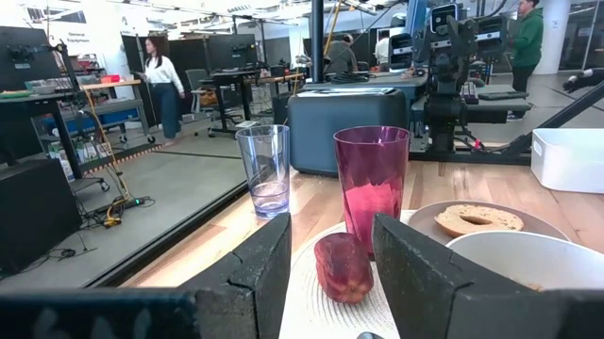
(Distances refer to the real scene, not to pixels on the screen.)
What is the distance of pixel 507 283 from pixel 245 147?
46.4 cm

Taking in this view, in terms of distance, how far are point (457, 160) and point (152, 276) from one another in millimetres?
656

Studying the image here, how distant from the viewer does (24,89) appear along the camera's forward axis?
2398mm

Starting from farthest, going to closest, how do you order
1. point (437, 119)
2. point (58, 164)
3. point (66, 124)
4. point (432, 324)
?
point (66, 124), point (58, 164), point (437, 119), point (432, 324)

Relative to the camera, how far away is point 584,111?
2.079 ft

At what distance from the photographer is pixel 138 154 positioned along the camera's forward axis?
4217 mm

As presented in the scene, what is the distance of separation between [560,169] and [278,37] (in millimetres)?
5255

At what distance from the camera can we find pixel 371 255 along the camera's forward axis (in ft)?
1.284

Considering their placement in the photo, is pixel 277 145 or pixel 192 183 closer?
pixel 277 145

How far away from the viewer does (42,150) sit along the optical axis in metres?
3.318

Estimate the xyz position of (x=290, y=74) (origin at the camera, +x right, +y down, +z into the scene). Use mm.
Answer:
(-222, -1504, 4718)

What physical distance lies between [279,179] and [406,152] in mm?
239

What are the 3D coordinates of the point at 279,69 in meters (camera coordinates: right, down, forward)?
(-0.394, -1.642, 4.866)

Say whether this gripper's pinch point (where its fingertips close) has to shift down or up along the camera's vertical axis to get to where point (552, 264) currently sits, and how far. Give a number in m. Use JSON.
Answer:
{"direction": "down", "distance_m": 0.062}

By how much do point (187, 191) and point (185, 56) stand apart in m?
3.288

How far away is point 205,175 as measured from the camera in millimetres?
3271

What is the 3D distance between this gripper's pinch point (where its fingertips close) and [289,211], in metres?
0.440

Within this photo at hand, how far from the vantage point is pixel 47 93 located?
252.6 centimetres

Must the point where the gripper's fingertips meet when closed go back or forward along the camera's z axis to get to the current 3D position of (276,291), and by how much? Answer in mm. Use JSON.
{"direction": "back", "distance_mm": 32}

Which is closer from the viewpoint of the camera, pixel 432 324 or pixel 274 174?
pixel 432 324

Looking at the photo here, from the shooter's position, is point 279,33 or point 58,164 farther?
point 279,33

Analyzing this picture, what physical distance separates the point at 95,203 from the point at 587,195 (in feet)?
10.685

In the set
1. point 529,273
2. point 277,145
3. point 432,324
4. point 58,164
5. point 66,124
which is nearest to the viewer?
point 432,324

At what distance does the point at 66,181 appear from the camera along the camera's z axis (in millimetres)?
2216

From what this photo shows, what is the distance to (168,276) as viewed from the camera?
399 mm

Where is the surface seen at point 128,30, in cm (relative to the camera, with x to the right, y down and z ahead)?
(-297.2, -239.7, 511.6)

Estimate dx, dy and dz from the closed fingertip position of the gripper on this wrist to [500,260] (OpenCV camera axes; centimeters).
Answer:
(17.6, 6.5, 17.8)
